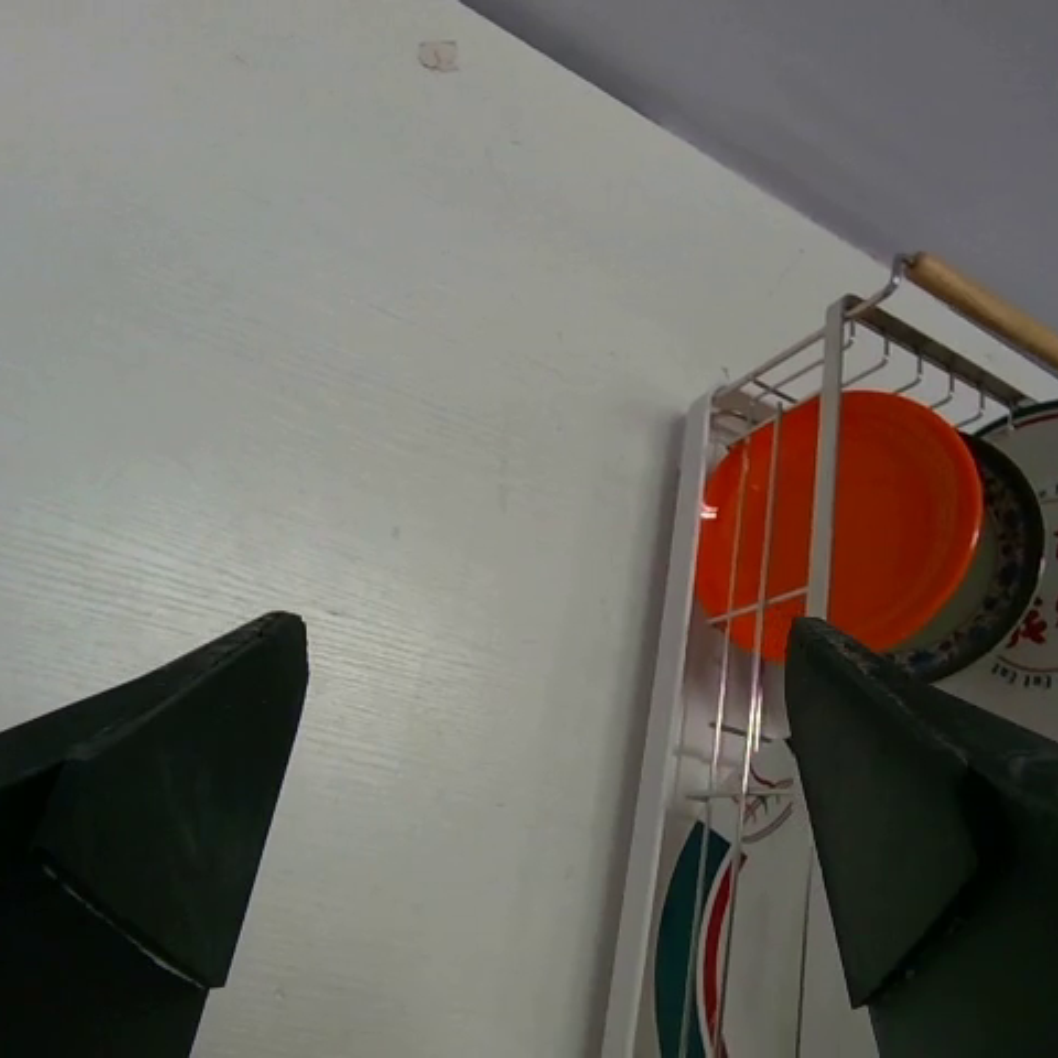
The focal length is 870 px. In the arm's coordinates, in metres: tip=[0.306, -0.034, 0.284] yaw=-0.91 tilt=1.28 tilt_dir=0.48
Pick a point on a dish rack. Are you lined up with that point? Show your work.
Dish rack: pixel (728, 968)
Spot straight below the gripper: (240, 759)
Error right in the picture ≈ 0.256 m
Error up in the picture ≈ -0.095 m
Picture right, in the arm's axes = (cos(yaw), sin(yaw)) = (cos(-0.91), sin(-0.91)) = (0.614, -0.790)
Picture up, in the arm's axes = (-sin(yaw), cos(yaw)) = (0.790, 0.614)
Move = error right × picture right + error up × picture up = 0.256 × (0.614, -0.790) + (-0.095) × (0.790, 0.614) = (0.082, -0.261) m
Goal = tip + move = (0.306, -0.034) + (0.082, -0.261) = (0.388, -0.295) m
Distance to move = √(0.082² + (-0.261)²) = 0.274 m
Lined up (within 0.02 m)? 0.274 ≥ 0.02, so no
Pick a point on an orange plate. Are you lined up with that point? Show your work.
Orange plate: pixel (909, 508)
Spot straight below the gripper: (240, 759)
Error right in the picture ≈ 0.274 m
Error up in the picture ≈ 0.125 m
Picture right, in the arm's axes = (cos(yaw), sin(yaw)) = (cos(-0.91), sin(-0.91)) = (0.614, -0.790)
Picture up, in the arm's axes = (-sin(yaw), cos(yaw)) = (0.790, 0.614)
Move = error right × picture right + error up × picture up = 0.274 × (0.614, -0.790) + 0.125 × (0.790, 0.614) = (0.267, -0.140) m
Goal = tip + move = (0.306, -0.034) + (0.267, -0.140) = (0.573, -0.174) m
Distance to move = √(0.267² + (-0.140)²) = 0.301 m
Lined up (within 0.02 m)? 0.301 ≥ 0.02, so no
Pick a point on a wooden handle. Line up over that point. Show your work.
Wooden handle: pixel (988, 309)
Spot straight below the gripper: (240, 759)
Error right in the picture ≈ 0.281 m
Error up in the picture ≈ 0.210 m
Picture right, in the arm's axes = (cos(yaw), sin(yaw)) = (cos(-0.91), sin(-0.91)) = (0.614, -0.790)
Picture up, in the arm's axes = (-sin(yaw), cos(yaw)) = (0.790, 0.614)
Move = error right × picture right + error up × picture up = 0.281 × (0.614, -0.790) + 0.210 × (0.790, 0.614) = (0.338, -0.093) m
Goal = tip + move = (0.306, -0.034) + (0.338, -0.093) = (0.644, -0.127) m
Distance to move = √(0.338² + (-0.093)²) = 0.351 m
Already lined up (within 0.02 m)? 0.351 ≥ 0.02, so no
